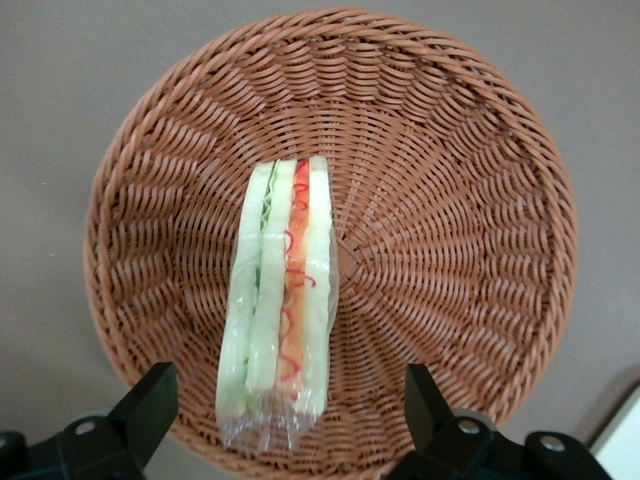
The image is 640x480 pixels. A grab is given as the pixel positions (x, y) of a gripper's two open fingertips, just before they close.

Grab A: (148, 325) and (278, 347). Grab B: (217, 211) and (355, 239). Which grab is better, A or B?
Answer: B

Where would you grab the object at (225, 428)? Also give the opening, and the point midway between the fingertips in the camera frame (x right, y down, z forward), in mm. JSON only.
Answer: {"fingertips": [[210, 277], [352, 283]], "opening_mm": 72, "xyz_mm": [-21, 18, 197]}

